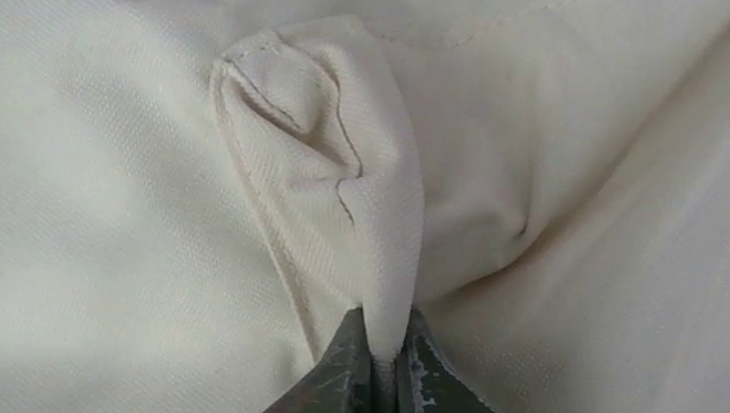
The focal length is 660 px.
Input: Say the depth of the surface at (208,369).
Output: 159 millimeters.
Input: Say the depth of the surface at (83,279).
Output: 165 millimeters.
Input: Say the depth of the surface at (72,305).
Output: 166 millimeters.
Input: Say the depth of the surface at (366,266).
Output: 128 millimeters.
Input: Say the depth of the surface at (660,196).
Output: 157 millimeters.
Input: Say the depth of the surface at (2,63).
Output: 164 millimeters.
